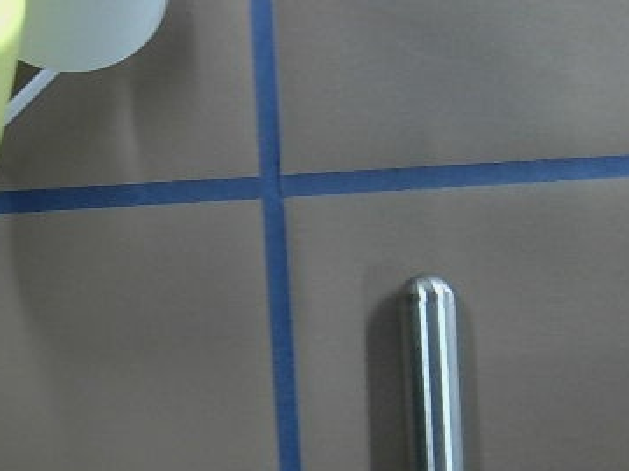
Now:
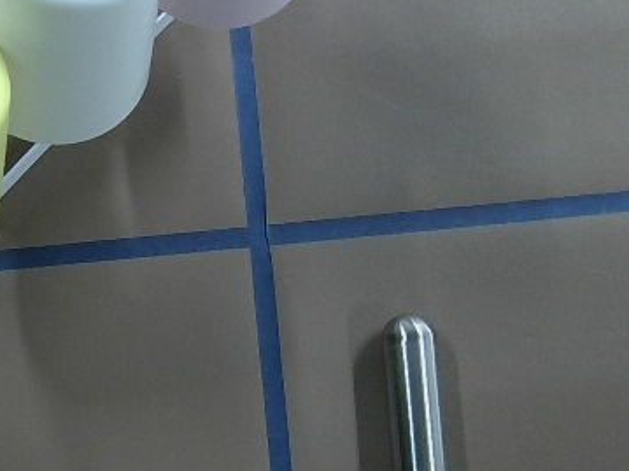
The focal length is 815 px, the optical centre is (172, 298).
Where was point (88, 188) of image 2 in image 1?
[91, 128]
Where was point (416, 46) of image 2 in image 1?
out of view
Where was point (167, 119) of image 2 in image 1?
[178, 58]
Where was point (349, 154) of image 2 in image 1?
[370, 103]
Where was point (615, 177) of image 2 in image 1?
out of view
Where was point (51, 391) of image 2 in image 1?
[46, 345]
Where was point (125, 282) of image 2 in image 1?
[128, 231]
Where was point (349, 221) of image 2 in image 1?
[367, 174]
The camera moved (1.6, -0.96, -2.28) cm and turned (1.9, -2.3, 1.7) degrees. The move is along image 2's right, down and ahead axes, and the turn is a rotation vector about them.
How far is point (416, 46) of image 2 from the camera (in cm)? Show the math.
Same point in image 1: out of view, so can't triangulate
Depth by eye: about 38.0 cm
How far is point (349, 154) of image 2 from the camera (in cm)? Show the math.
Same point in image 1: (370, 103)
Lens distortion: small
With the camera's turn undone = (370, 103) rotated by (-1.9, 2.3, -1.7) degrees = (398, 123)
Disparity in x = 398 - 349 = 49 px
Pixels from centre = 398 - 172 = 226 px
Depth = (focal length * move right - pixels from centre * move ahead) / disparity = (815 * 1.6 - 226 * (-2.28)) / 49 = (1304 - (-515.28)) / 49 = 1819.28 / 49 = 37.1 cm
